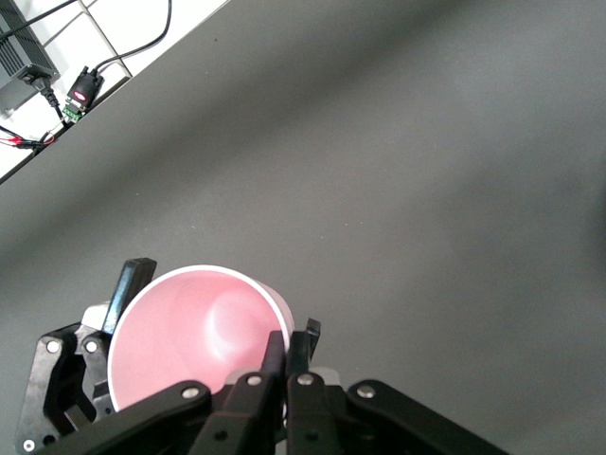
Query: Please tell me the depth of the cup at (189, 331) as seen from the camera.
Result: Around 19.7 centimetres.
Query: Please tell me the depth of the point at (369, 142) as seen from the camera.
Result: Around 54.2 centimetres.
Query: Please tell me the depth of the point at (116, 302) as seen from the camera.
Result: Around 23.8 centimetres.
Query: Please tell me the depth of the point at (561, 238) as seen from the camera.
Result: Around 53.1 centimetres.
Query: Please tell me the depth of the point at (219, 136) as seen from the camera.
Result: Around 56.9 centimetres.
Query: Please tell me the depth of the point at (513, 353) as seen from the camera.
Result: Around 56.5 centimetres.
